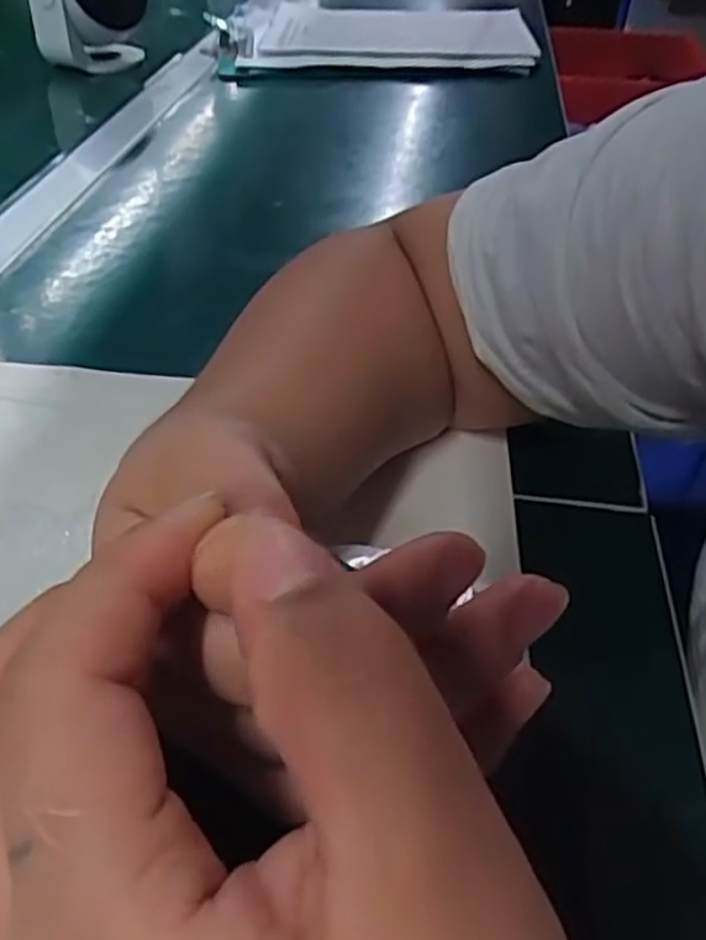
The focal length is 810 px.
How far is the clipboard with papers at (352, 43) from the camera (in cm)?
86.5
